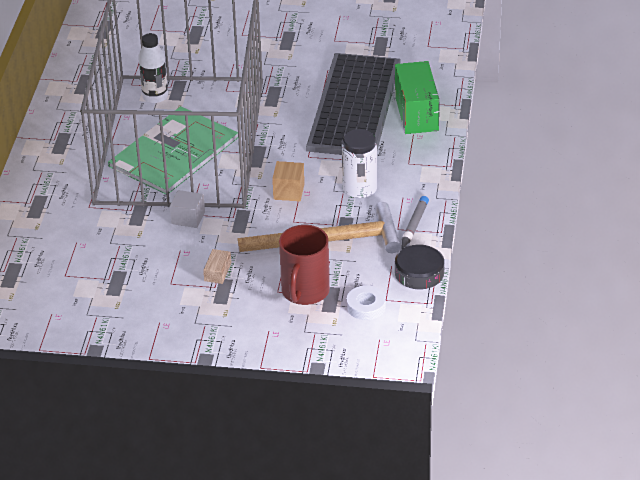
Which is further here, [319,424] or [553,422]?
[553,422]

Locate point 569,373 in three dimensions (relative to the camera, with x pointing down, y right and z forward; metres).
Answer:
(0.274, 0.512, 4.132)

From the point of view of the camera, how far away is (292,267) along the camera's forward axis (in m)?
3.362

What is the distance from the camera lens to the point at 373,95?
3.826 m

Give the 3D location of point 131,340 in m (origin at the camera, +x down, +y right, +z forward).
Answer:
(0.167, -0.314, 3.355)

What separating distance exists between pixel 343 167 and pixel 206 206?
0.255 m

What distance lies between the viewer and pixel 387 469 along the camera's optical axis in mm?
3150

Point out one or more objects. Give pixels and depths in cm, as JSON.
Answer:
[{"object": "hammer", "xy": [338, 233], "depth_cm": 351.8}, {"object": "keyboard", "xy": [352, 100], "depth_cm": 381.5}]

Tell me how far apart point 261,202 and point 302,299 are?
0.931 feet

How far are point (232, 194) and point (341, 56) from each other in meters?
0.444

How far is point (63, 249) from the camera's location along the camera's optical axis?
353.4 cm

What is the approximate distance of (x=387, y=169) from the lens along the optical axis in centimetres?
368.3

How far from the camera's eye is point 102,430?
3.181 m

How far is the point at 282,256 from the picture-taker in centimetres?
336.8

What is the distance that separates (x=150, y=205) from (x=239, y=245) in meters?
0.212

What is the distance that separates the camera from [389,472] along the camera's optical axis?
10.348 ft

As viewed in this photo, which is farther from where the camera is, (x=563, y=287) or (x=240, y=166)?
(x=563, y=287)

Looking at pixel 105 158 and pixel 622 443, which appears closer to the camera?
pixel 105 158
